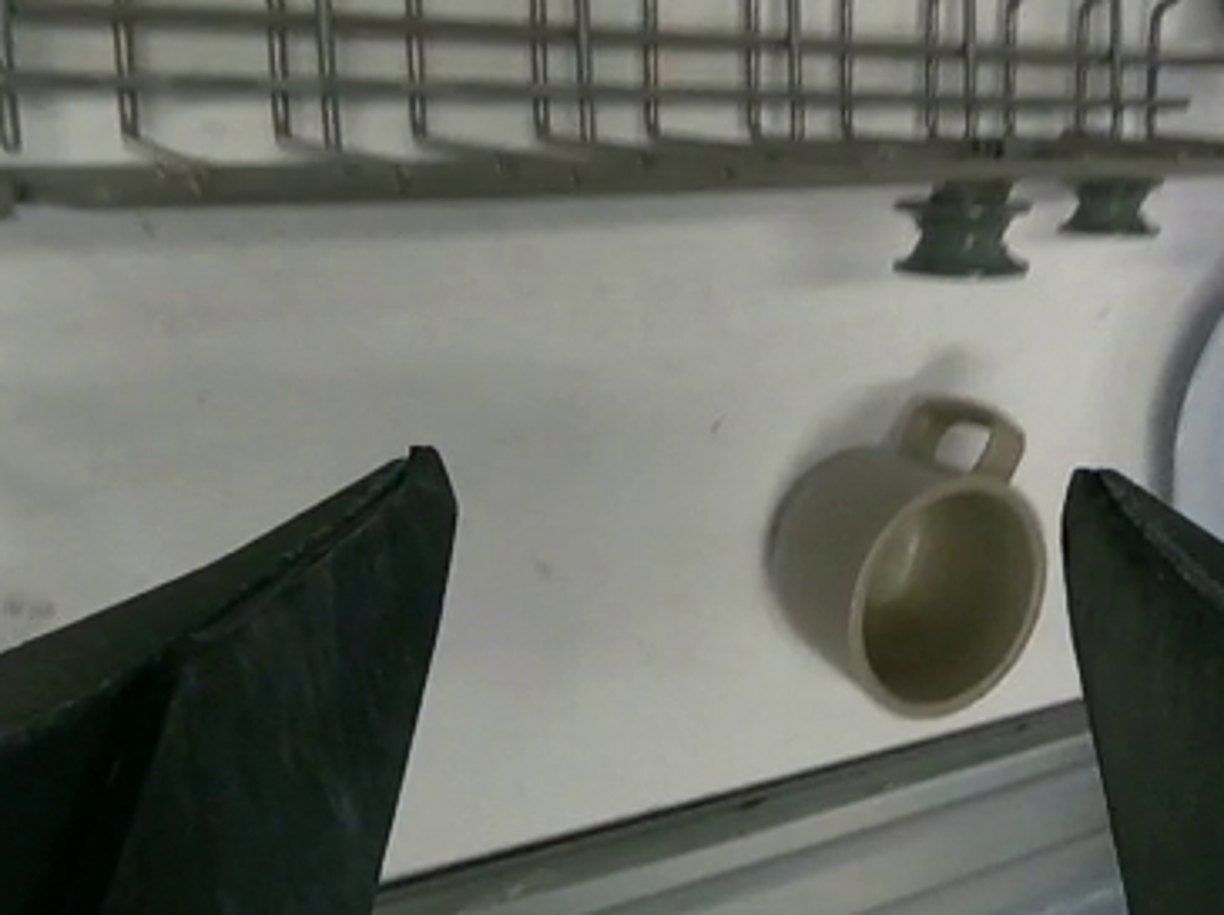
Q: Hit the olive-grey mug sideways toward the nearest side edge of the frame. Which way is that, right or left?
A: right
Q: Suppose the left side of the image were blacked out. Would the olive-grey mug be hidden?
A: no
